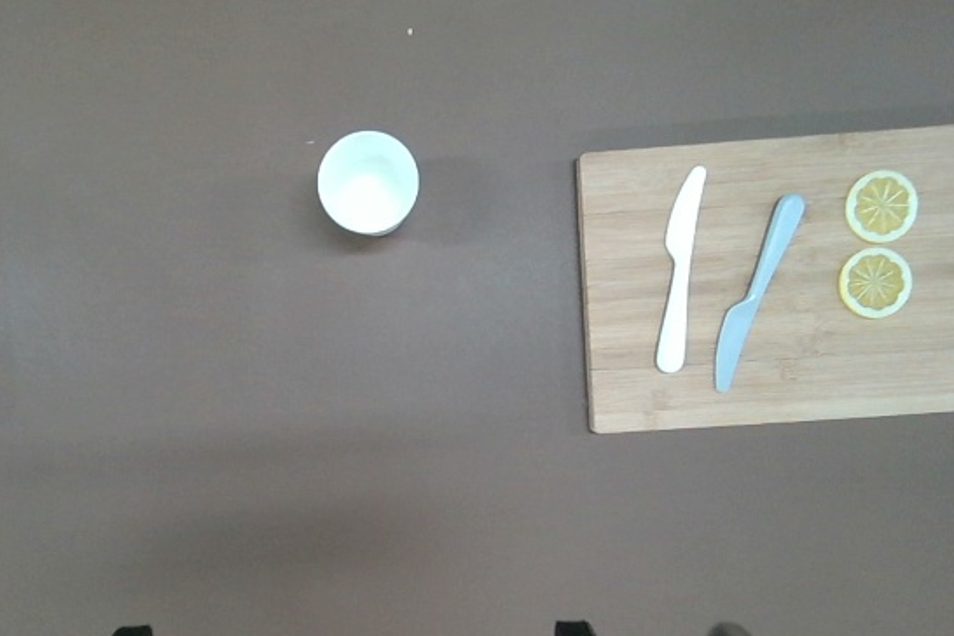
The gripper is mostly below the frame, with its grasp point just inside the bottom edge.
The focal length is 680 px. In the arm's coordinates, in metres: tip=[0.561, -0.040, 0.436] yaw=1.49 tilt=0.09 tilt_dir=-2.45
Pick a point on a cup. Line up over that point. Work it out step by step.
Cup: pixel (367, 180)
Going straight down, the gripper lands at: (413, 428)
Error right in the picture ≈ -0.034 m
Error up in the picture ≈ 0.208 m
Picture right, in the arm's axes = (cos(yaw), sin(yaw)) = (cos(1.49), sin(1.49)) = (0.081, 0.997)
Picture up, in the arm's axes = (-sin(yaw), cos(yaw)) = (-0.997, 0.081)
Move = error right × picture right + error up × picture up = -0.034 × (0.081, 0.997) + 0.208 × (-0.997, 0.081) = (-0.210, -0.017) m
Target = tip + move = (0.561, -0.040) + (-0.210, -0.017) = (0.351, -0.057) m
Length of the move = √((-0.210)² + (-0.017)²) = 0.211 m
Lined up before the move (within 0.02 m)? 0.211 ≥ 0.02, so no
